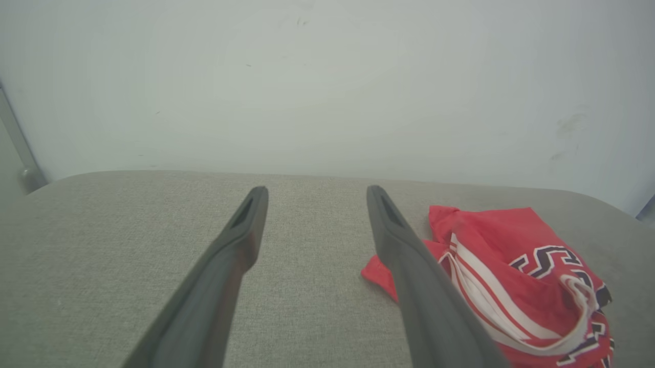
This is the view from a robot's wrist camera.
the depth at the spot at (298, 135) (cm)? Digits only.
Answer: 60.7
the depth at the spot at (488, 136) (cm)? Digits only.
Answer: 64.4
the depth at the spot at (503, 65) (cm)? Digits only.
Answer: 56.4
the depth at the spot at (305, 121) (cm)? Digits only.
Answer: 59.2
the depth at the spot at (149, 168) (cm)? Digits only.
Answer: 62.4
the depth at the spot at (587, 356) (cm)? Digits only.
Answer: 15.3
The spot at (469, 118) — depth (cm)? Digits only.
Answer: 61.8
